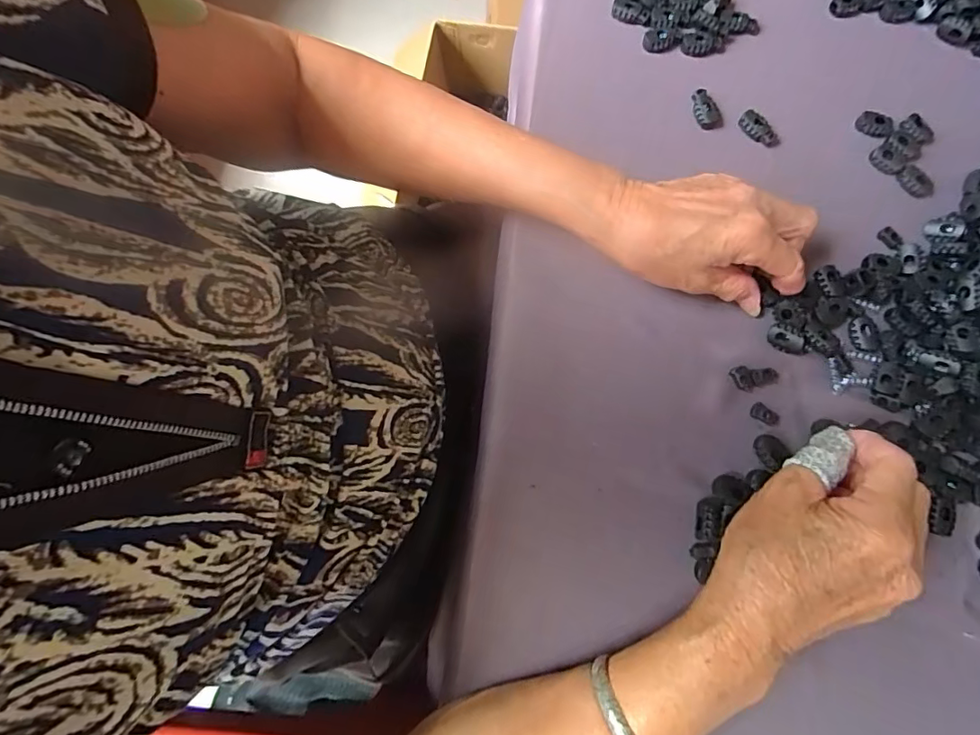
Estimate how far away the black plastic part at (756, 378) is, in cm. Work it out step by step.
Edges: (729, 378), (778, 379)
Real size ≈ 3.2 cm
Size in pixels = √((778 − 729)² + (379 − 378)²) = 49 px
Focal length ≈ 510 px
Distance = focal length × real size ÷ size in pixels = 510 × 3.2 ÷ 49 = 33.3 cm
